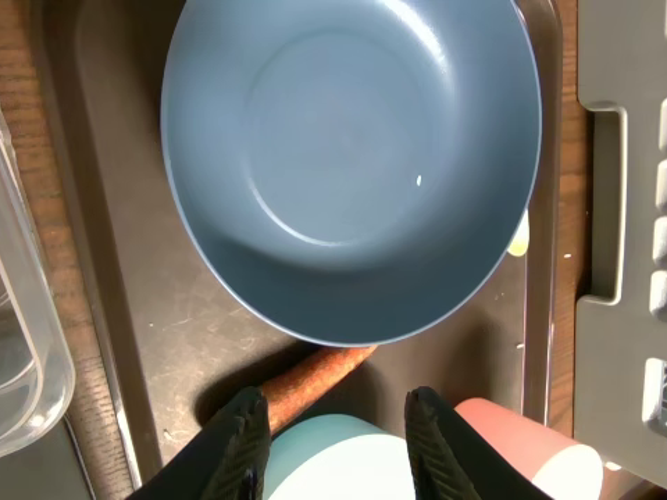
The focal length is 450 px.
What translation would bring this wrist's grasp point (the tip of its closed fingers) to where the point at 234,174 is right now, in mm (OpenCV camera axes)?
(-48, -71, 129)

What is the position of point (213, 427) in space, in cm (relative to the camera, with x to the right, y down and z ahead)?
(-2.0, 3.0, 7.6)

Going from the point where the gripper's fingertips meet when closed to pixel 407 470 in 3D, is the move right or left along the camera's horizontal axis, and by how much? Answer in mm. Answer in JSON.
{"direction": "right", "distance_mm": 44}

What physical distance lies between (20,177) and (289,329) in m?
0.132

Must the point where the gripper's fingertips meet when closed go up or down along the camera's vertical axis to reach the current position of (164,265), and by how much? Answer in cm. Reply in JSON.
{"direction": "up", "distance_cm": 2.6}

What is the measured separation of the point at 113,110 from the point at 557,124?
0.955 feet

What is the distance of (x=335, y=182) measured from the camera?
25.4cm

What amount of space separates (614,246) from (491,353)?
125mm

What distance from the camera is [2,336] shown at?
0.626 ft

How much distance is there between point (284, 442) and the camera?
0.254m

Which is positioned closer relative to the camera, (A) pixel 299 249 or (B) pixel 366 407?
(A) pixel 299 249

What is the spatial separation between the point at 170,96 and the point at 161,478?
14.1 centimetres

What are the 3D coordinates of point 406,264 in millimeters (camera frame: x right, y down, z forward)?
(43, 9, 269)

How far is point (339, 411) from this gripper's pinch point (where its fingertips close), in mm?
203

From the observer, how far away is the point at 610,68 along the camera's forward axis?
0.310m

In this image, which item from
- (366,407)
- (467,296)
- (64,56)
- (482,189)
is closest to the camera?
(64,56)

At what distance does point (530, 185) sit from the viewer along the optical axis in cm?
25.5

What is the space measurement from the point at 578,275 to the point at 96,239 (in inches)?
13.97

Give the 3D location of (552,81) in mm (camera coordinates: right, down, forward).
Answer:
(154, -119, 316)

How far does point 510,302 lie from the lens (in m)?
0.339

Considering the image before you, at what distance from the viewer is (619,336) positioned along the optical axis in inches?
13.91

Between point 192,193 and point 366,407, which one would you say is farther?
point 366,407

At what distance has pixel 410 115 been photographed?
26.7cm

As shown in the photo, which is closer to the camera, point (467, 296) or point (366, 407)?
point (467, 296)

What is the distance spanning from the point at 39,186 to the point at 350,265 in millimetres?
158

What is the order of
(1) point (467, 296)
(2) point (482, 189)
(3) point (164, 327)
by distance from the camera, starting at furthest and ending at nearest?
1. (2) point (482, 189)
2. (1) point (467, 296)
3. (3) point (164, 327)

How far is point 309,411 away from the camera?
0.274m
